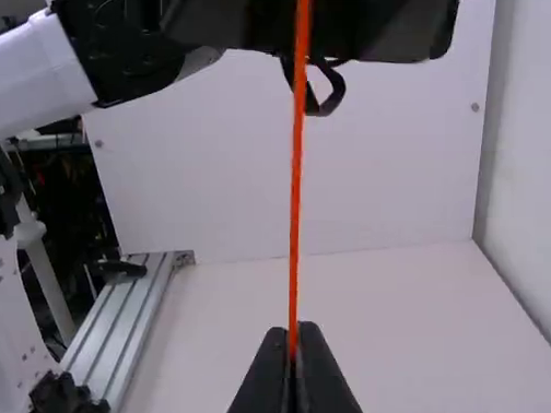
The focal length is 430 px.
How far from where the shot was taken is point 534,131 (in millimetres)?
693

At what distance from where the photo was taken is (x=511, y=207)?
795mm

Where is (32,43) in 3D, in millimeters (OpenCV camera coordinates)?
(-129, -87, 226)

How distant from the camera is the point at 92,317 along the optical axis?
79.4cm

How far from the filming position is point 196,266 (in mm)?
966

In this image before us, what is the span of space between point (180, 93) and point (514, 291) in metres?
0.737

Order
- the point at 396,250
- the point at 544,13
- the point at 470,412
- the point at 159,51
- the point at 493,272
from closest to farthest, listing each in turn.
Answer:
the point at 159,51, the point at 470,412, the point at 544,13, the point at 493,272, the point at 396,250

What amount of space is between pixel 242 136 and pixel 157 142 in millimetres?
164

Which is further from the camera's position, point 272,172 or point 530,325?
point 272,172

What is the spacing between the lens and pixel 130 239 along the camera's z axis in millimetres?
945

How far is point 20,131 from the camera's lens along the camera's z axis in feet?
0.878

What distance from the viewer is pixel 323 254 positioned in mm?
955

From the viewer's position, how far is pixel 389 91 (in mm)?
791

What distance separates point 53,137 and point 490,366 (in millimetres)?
1701

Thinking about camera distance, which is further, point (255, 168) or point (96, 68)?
point (255, 168)

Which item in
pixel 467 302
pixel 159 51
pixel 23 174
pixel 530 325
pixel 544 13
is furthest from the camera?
pixel 23 174

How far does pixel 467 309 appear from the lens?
29.85 inches

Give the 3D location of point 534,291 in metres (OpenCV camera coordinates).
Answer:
(0.457, 0.150, 0.742)

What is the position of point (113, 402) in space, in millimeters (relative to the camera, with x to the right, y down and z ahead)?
(-234, 283, 633)

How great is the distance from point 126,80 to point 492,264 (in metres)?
0.879

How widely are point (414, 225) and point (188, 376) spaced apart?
0.546m

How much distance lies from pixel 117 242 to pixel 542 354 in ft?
2.744
